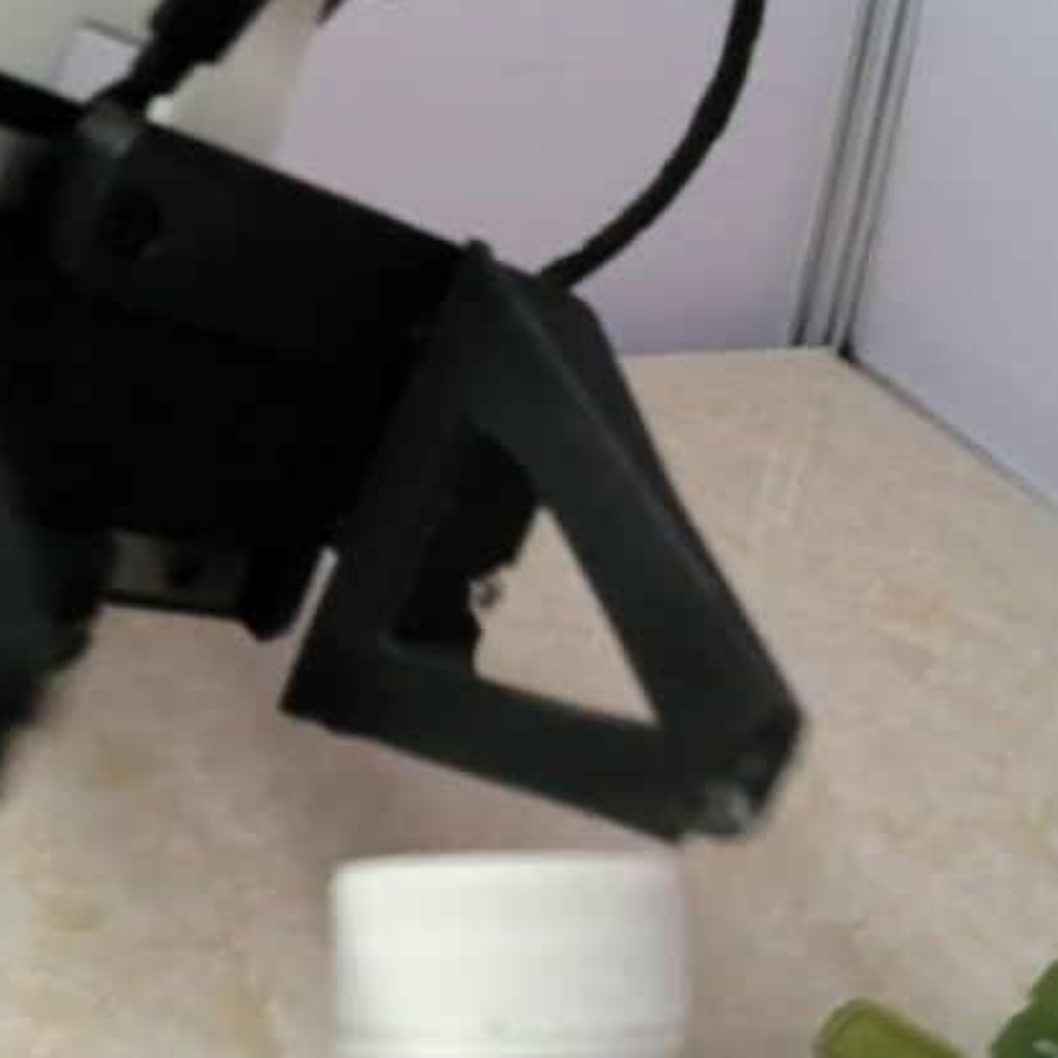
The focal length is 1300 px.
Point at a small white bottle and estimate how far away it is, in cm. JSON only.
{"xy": [497, 977], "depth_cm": 7.8}
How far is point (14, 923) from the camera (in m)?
0.377
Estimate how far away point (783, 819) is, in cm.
46.4
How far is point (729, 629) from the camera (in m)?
0.127
